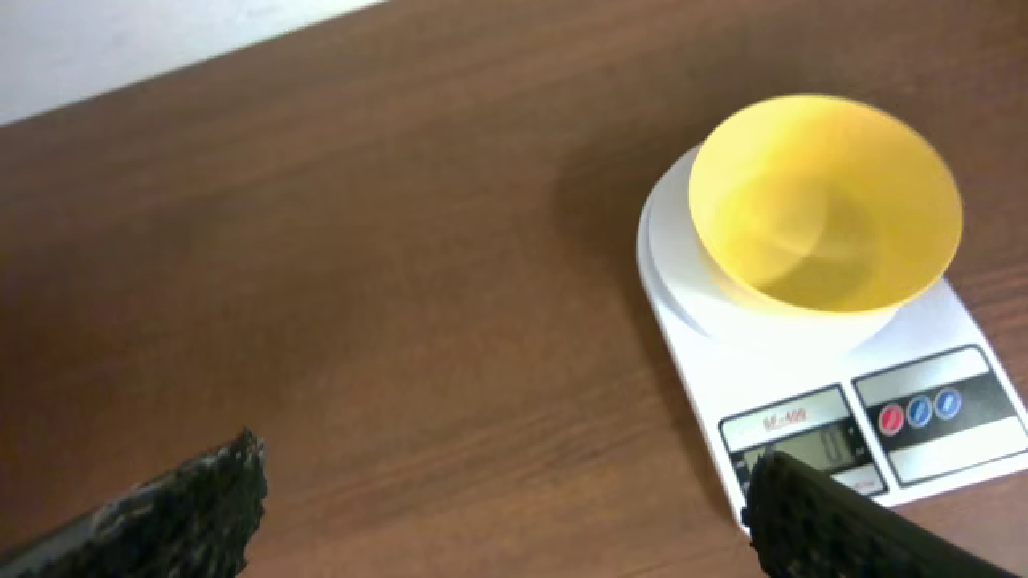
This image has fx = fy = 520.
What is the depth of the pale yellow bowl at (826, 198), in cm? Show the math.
True size ≈ 10.9 cm
Edges: (825, 97), (825, 312)
Size in the image = 312 - 97 = 215 px
Distance = focal length · true size / size in the image = 520 · 10.9 / 215 = 26.4 cm
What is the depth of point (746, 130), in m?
0.273
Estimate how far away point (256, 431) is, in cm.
33.2
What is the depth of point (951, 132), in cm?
33.8
